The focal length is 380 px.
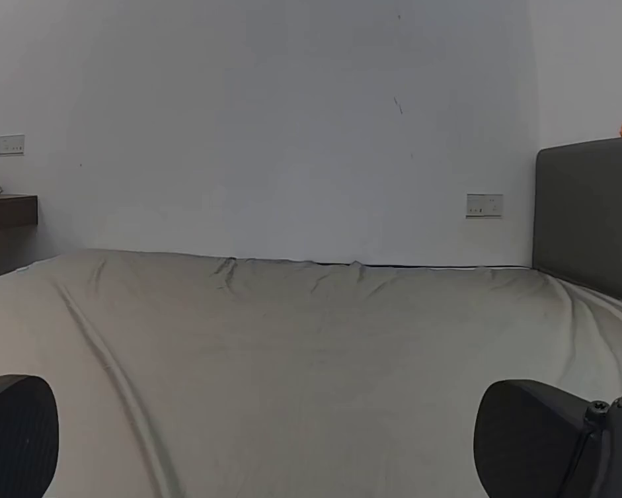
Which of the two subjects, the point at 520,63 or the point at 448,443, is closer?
the point at 448,443

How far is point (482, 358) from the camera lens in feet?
2.272

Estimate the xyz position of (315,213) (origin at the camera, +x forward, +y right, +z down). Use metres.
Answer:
(1.488, 0.019, -0.138)

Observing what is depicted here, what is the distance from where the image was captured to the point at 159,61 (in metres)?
1.349

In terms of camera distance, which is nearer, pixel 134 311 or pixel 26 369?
pixel 26 369

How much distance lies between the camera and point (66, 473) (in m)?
0.322

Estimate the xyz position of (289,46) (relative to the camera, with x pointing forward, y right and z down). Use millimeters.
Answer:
(1363, -74, -810)

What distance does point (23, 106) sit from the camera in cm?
134.7

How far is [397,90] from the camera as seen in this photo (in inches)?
55.50

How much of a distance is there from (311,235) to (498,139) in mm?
899

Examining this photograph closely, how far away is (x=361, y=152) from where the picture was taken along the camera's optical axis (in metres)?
1.450

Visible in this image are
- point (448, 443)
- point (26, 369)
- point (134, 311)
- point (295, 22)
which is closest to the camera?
point (448, 443)

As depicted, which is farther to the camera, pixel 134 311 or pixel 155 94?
pixel 155 94

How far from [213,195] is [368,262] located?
68.4 cm

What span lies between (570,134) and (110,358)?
1662 millimetres

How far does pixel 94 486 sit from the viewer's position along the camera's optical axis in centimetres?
31.8

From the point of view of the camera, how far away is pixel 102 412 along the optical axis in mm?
455

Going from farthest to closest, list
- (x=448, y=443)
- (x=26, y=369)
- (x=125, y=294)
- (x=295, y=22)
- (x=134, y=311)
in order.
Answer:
1. (x=295, y=22)
2. (x=125, y=294)
3. (x=134, y=311)
4. (x=26, y=369)
5. (x=448, y=443)

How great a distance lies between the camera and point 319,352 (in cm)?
73.0

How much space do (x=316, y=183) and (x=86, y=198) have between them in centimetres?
101.0

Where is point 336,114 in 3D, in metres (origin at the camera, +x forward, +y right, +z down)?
(1.420, 0.109, -0.526)

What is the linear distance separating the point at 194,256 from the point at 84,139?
28.66 inches

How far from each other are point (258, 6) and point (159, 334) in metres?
1.325
